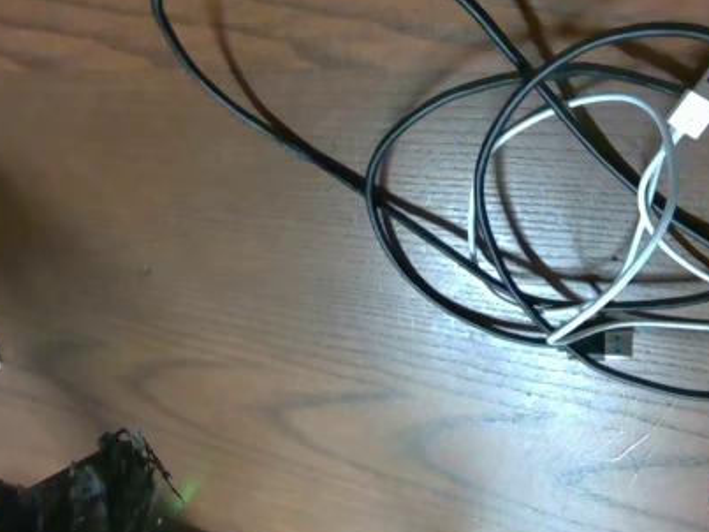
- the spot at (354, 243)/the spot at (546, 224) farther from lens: the spot at (354, 243)
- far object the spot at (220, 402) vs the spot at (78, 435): the spot at (78, 435)
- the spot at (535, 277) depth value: 26.5 cm
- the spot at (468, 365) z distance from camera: 30.4 cm
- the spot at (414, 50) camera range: 24.2 cm
